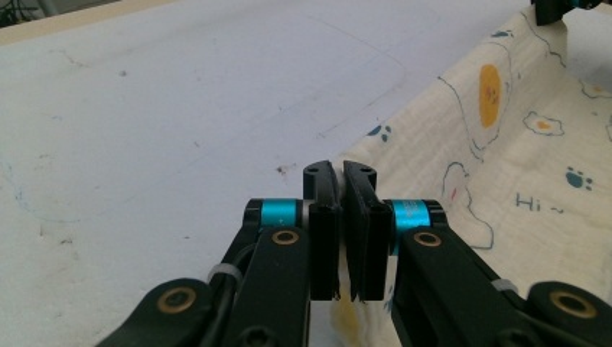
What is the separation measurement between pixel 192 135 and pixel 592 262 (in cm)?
24.3

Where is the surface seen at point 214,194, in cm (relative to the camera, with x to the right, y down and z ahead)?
(-5.2, 1.2, 17.8)

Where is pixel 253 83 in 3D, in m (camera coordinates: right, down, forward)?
(-0.042, -0.072, 0.248)

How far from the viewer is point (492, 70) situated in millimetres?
204

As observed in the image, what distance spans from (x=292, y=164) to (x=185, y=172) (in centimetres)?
6.4

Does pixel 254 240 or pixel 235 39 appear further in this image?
pixel 235 39

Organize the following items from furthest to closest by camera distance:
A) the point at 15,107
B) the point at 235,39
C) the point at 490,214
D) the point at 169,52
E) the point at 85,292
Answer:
the point at 235,39, the point at 169,52, the point at 15,107, the point at 490,214, the point at 85,292

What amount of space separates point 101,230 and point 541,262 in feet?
0.75

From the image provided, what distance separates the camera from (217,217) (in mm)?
168

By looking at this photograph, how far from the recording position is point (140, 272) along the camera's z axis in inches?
5.76

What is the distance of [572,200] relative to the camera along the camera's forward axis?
194mm

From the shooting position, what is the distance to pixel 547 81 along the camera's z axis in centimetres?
25.7

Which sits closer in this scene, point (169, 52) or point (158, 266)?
point (158, 266)

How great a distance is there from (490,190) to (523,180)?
0.094ft

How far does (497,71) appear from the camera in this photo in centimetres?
20.8

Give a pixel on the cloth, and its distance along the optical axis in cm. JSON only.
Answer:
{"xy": [520, 145], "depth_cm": 22.4}

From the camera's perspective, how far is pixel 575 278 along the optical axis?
6.33 inches

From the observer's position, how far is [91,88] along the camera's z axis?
0.750 feet
